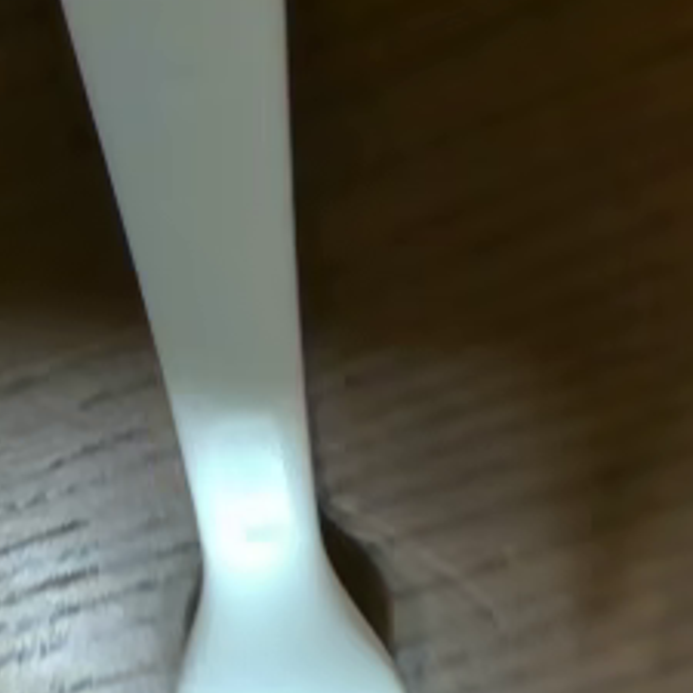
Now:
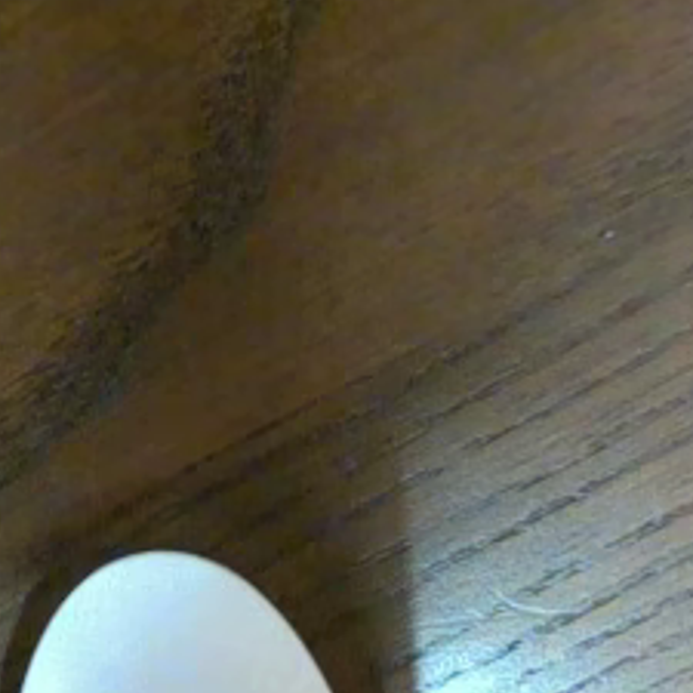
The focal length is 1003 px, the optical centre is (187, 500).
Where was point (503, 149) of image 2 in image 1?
out of view
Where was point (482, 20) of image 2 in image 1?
out of view
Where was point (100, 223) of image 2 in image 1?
out of view
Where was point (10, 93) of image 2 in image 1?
out of view
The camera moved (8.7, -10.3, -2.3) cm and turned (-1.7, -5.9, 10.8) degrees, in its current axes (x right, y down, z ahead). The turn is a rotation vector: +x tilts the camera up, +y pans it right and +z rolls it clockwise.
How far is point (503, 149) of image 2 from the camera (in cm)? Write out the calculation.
Match in image 1: out of view, so can't triangulate
Depth by eye ≈ 7.0 cm
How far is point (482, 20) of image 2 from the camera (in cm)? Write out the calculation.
Match in image 1: out of view, so can't triangulate
Depth by eye ≈ 6.6 cm
